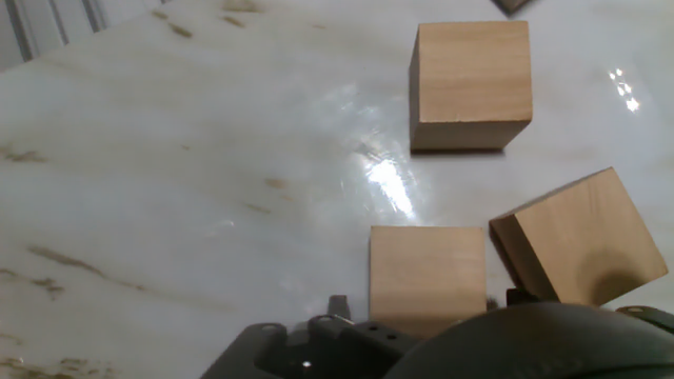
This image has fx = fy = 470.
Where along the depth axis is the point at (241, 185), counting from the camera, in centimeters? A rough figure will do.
Around 27 centimeters.

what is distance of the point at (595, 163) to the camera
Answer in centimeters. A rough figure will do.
Around 26 centimeters.

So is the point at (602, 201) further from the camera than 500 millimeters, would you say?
No.

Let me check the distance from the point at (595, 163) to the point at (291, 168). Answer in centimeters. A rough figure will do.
Around 16 centimeters.

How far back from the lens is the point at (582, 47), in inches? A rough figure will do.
Around 10 inches.

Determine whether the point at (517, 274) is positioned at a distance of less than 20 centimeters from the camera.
No.

